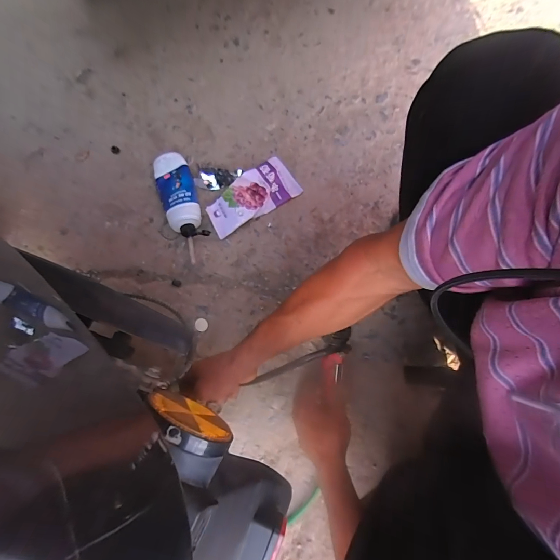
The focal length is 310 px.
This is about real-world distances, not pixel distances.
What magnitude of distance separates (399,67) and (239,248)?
0.580m

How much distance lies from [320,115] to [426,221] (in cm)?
55.6

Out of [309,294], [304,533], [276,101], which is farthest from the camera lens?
[276,101]

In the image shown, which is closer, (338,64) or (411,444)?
(411,444)

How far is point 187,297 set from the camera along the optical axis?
609mm

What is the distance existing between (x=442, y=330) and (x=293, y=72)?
0.660 metres

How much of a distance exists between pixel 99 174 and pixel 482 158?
703mm

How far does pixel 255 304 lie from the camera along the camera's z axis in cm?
61.1

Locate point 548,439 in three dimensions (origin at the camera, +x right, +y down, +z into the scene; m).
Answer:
(0.191, 0.114, 0.221)

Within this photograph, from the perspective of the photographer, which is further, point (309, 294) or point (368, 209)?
point (368, 209)

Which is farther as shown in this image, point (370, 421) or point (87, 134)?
point (87, 134)

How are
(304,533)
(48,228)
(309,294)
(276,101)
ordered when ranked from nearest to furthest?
(309,294) → (304,533) → (48,228) → (276,101)

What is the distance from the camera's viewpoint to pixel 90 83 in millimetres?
721

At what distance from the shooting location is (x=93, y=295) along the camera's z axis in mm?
330

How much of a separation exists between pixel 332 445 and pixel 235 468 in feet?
0.821

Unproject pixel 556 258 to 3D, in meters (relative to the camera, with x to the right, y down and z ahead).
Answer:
(0.171, -0.013, 0.192)

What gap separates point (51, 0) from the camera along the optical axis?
75.2 centimetres

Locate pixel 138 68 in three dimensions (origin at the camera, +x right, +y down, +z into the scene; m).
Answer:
(-0.329, -0.492, 0.714)

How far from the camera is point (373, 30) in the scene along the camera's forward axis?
75.8cm

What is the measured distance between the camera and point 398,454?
0.555 meters

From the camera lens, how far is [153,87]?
703 mm

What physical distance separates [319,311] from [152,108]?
63.5cm

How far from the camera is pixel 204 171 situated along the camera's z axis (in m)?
0.645
